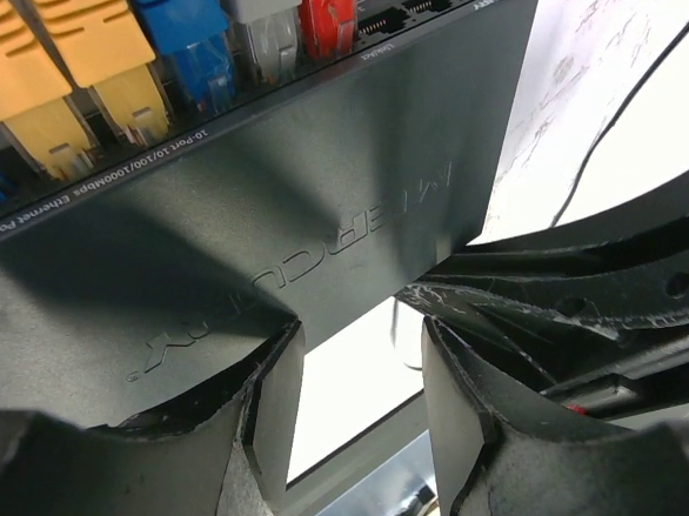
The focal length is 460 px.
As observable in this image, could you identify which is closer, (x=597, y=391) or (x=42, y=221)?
(x=42, y=221)

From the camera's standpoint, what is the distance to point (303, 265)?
5.04 inches

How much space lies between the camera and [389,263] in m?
0.16

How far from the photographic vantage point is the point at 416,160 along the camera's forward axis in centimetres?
12.8

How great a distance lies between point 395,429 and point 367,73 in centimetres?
37.7

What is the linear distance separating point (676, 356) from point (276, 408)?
0.372ft

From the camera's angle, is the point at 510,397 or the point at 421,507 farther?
the point at 421,507

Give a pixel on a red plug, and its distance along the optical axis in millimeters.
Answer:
[327, 8], 91 millimeters

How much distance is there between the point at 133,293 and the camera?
3.84 inches

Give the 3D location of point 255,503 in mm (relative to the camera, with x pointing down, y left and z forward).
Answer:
(47, 17, 87)

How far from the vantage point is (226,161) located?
0.09 metres

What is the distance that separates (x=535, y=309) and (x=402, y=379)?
0.20 meters

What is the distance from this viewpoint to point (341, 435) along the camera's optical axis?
343mm

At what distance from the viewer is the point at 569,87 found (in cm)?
20.8

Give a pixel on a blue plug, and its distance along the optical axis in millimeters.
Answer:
[181, 20], 78 millimeters

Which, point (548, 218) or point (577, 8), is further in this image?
point (548, 218)

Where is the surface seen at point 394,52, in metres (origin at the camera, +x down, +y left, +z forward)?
(-0.044, -0.011, 0.100)

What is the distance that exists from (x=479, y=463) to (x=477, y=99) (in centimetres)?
9.6

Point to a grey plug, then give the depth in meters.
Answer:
(268,25), 0.087 meters

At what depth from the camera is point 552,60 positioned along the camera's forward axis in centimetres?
18.4
